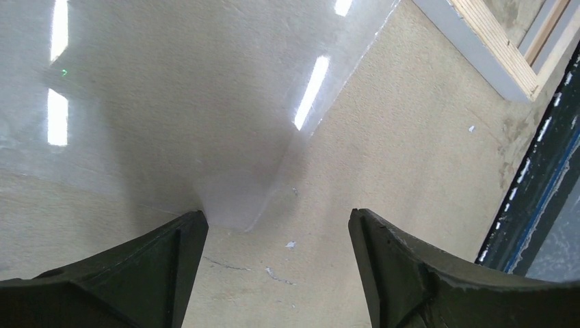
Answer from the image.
the spot at pixel (185, 178) distance to camera = 141 millimetres
the spot at pixel (513, 22) distance from viewpoint = 205 millimetres
measured depth of the spot at pixel (561, 217) = 349 millimetres
camera-to-spot at pixel (125, 53) distance = 114 millimetres
the spot at pixel (130, 102) depth from viewpoint = 120 millimetres
farther object (the spot at pixel (280, 86) | the spot at pixel (356, 288)) = the spot at pixel (356, 288)
3D dist the spot at pixel (185, 178) to the spot at pixel (125, 53) = 59 millimetres
